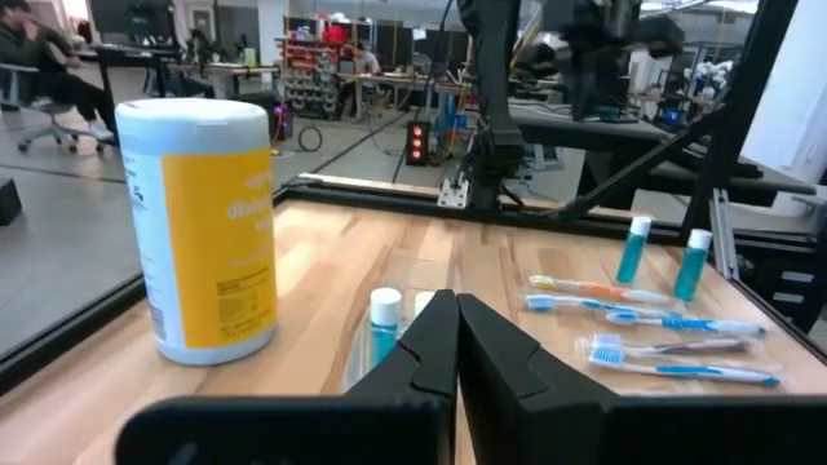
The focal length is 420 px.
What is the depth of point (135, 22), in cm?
343.4
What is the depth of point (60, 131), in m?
3.512
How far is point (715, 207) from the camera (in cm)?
61.2
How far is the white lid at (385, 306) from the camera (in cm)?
31.5
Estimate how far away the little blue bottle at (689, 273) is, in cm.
48.5
